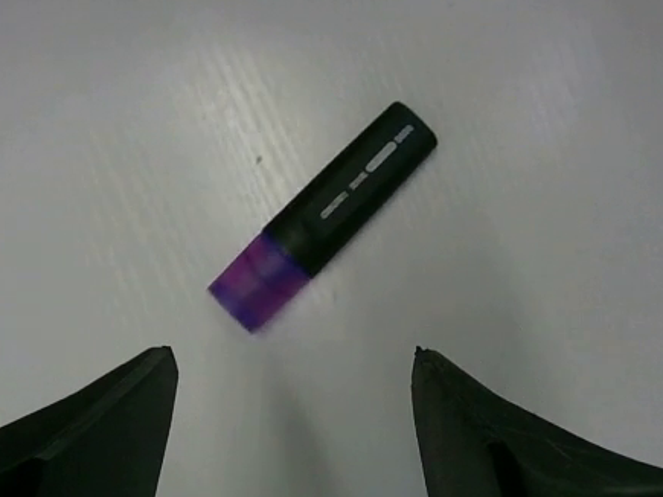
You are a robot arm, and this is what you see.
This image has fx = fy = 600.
How should I move, left or right, to get my gripper in line with the purple cap at (259, 282)? Answer in JSON. -> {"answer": "left"}
How far do I need to slide sideways to line up with the purple-capped highlighter at (317, 223)? Measure in mm. Answer in JSON. Count right as positive. -> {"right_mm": 8}
Looking down the gripper's axis, how far ahead of the tips is the purple-capped highlighter at (317, 223)? Measure in mm. Answer in JSON. -> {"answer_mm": 84}
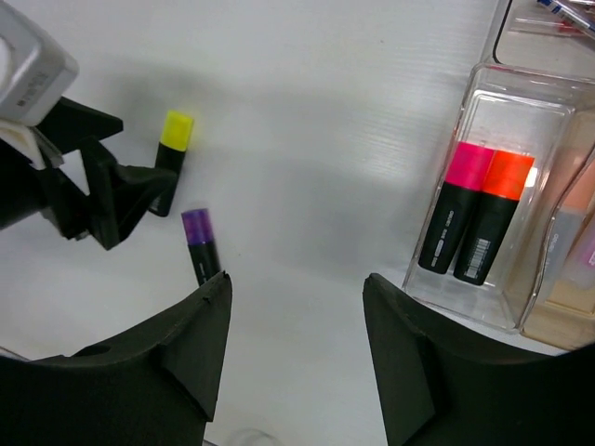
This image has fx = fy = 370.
How should I move, left or right, to get my gripper in line with the purple-capped highlighter at (197, 222)? Answer in JSON. -> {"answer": "left"}
Looking down the gripper's axis, how far ahead of the tips is the purple-capped highlighter at (197, 222)? Measure in mm. Answer in JSON. -> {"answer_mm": 158}
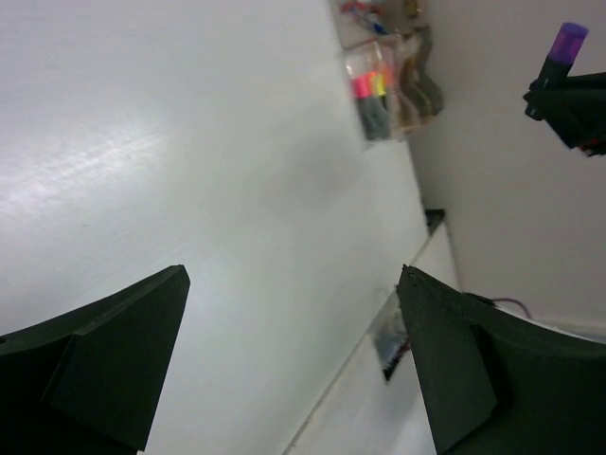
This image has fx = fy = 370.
How should I move, left or right, to get my gripper in line with the purple-capped highlighter at (571, 37)? Answer in JSON. -> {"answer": "right"}
Looking down the gripper's axis, how far ahead of the tips is the purple-capped highlighter at (571, 37)? Measure in mm. Answer in JSON. -> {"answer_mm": 292}
